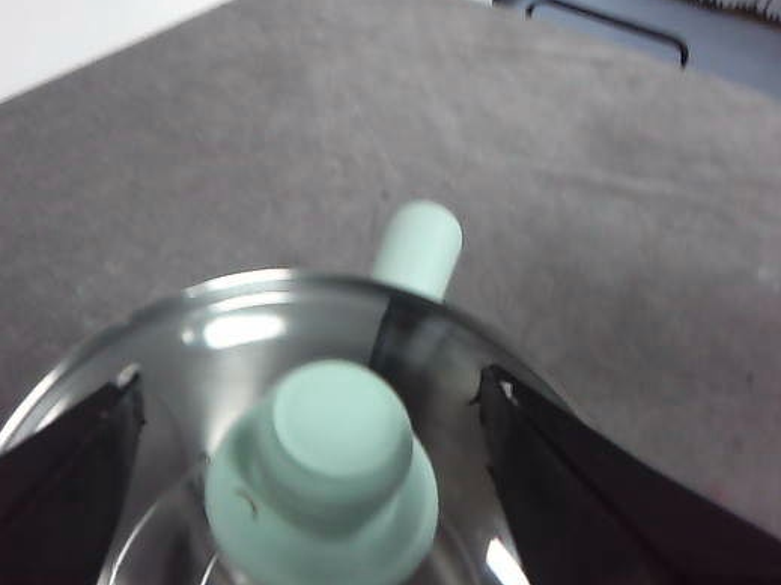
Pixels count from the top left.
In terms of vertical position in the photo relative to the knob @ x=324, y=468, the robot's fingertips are further up.
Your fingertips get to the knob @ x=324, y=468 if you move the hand 0.001 m right, 0.018 m down and 0.001 m forward.
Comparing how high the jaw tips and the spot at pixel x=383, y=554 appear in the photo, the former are higher.
